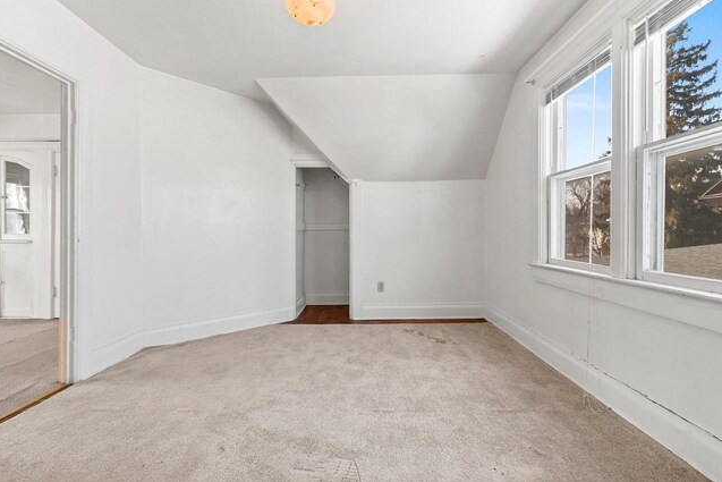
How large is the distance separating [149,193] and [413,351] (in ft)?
8.45

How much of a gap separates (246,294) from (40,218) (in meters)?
2.56

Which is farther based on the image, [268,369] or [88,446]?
[268,369]

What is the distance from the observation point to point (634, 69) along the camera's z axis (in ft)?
5.29

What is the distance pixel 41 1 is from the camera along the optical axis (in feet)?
5.93

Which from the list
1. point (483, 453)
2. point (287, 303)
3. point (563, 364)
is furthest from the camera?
point (287, 303)

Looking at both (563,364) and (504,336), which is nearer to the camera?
(563,364)

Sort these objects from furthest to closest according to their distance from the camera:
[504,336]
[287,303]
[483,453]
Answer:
1. [287,303]
2. [504,336]
3. [483,453]

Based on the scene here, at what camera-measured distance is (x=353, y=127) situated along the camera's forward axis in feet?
10.3

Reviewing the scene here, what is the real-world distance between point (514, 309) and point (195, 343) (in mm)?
2841

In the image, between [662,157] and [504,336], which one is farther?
[504,336]

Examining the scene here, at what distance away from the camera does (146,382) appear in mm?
2017

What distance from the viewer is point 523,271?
270cm

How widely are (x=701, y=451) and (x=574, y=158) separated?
1.68 metres

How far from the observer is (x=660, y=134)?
61.0 inches

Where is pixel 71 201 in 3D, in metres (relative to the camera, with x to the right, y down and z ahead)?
(-1.88, -0.26, 2.06)

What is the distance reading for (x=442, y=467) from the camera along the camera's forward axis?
1271 mm

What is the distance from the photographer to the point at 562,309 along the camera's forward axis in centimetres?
214

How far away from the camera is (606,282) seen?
5.67ft

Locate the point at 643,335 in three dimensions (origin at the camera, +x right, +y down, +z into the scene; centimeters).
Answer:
(135, 45, 152)

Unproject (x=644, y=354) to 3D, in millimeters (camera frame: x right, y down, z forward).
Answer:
(1349, 539, 1517)

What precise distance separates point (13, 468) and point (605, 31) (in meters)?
3.49

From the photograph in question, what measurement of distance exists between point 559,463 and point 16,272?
5.18 meters
